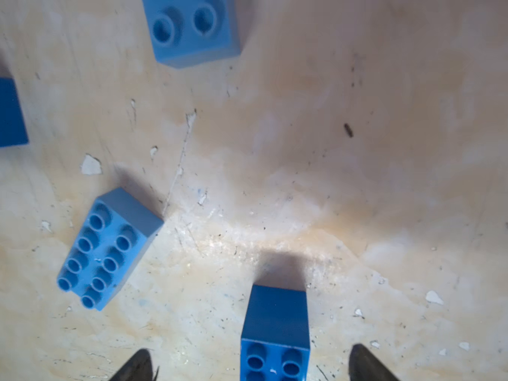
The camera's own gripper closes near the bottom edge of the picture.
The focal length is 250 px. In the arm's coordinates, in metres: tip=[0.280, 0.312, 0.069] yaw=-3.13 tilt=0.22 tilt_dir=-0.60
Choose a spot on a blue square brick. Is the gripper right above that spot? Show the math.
Blue square brick: at (274, 343)
Going straight down, the gripper lands at: (269, 277)
Gap right in the image ≈ 0.007 m
Gap up in the image ≈ -0.009 m
Image right, in the arm's axes = (cos(yaw), sin(yaw)) = (cos(-3.13), sin(-3.13)) = (-1.000, -0.012)
Image up, in the arm's axes = (-sin(yaw), cos(yaw)) = (0.012, -1.000)
Move = gap right * image right + gap up * image up = 0.007 * (-1.000, -0.012) + (-0.009) * (0.012, -1.000) = (-0.007, 0.009) m
Target = tip + move = (0.280, 0.312) + (-0.007, 0.009) = (0.273, 0.321) m
Distance to move = sqrt((-0.007)^2 + 0.009^2) = 0.011 m
Lined up (within 0.02 m)? 0.011 < 0.02, so yes
